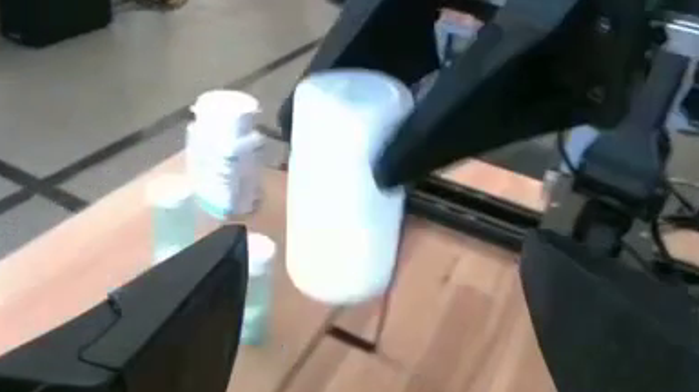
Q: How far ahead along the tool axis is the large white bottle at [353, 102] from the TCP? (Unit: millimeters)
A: approximately 52 millimeters
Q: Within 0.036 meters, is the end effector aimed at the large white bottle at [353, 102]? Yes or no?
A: yes
